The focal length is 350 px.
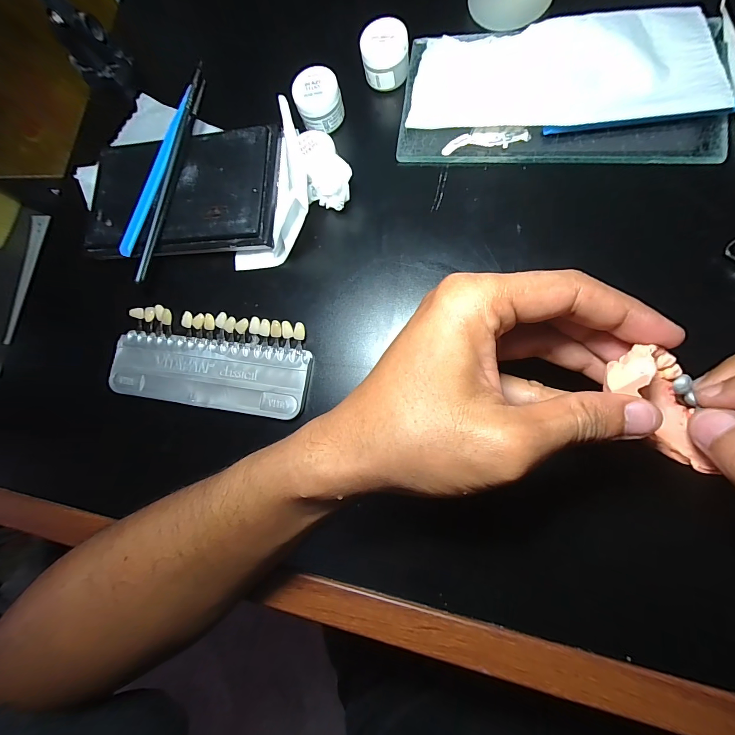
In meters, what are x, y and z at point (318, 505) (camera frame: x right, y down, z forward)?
(-0.021, 0.060, 0.151)

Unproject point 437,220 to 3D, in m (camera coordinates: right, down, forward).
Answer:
(0.048, -0.102, 0.242)

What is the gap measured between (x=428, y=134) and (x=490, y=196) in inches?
2.50

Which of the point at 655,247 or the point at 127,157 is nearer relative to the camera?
the point at 655,247

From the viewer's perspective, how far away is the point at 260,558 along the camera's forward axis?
166 millimetres

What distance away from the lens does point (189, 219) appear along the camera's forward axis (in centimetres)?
24.9

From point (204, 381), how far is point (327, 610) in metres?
0.167

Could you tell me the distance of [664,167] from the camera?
219 mm

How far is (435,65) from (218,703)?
1448 millimetres

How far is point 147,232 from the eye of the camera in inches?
9.92

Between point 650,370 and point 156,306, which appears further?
point 156,306

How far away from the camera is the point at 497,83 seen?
23.9cm

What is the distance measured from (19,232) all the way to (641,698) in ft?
2.871

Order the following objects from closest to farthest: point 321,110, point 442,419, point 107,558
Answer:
point 442,419 < point 107,558 < point 321,110

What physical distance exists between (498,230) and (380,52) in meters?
0.148

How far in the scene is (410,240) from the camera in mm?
241

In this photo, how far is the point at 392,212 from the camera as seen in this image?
0.816 ft

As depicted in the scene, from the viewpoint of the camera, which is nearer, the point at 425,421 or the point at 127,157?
the point at 425,421

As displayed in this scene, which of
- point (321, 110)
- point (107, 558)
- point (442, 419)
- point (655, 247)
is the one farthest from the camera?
point (321, 110)

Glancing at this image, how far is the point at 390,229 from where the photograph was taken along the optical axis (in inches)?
9.69

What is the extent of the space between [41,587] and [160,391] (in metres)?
0.121

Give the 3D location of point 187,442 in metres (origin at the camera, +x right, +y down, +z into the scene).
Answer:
(-0.287, 0.119, 0.556)

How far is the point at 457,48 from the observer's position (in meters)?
0.246
